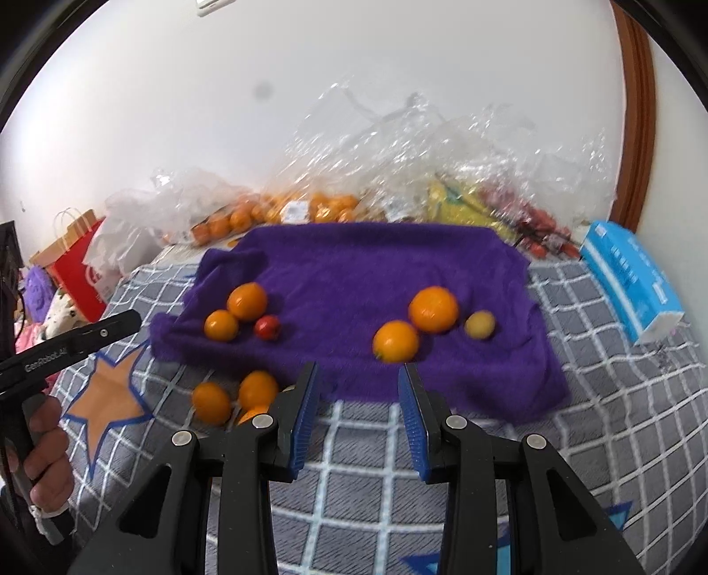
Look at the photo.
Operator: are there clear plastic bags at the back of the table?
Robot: yes, several
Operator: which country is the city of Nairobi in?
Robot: Nairobi is in Kenya.
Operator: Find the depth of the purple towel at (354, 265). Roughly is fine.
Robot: Maybe 32 centimeters.
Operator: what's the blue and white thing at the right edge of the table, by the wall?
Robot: a blue and white packet
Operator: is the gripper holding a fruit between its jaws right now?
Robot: no, it's empty
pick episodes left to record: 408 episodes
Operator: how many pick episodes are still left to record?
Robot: There are 408 episodes left to record.
